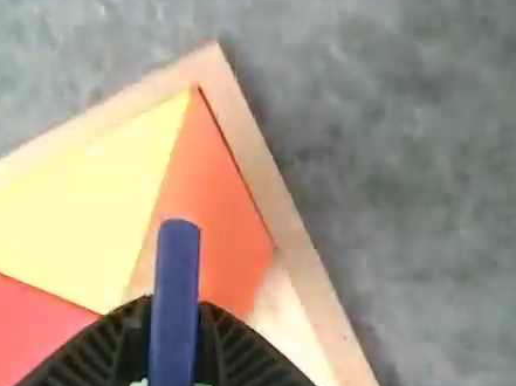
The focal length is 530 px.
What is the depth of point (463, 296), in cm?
14.3
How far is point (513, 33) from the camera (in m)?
0.135
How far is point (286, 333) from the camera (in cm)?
15.3
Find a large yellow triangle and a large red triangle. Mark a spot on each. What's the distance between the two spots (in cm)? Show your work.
Large yellow triangle: pixel (63, 229), depth ≈ 15.7 cm
Large red triangle: pixel (8, 323), depth ≈ 16.3 cm
Difference across the image ≈ 3.4 cm
Depth difference = 16.3 - 15.7 = 0.6 cm
Straight-line distance = √(difference across the image² + depth difference²) = √(3.4² + 0.6²) = 3.5 cm
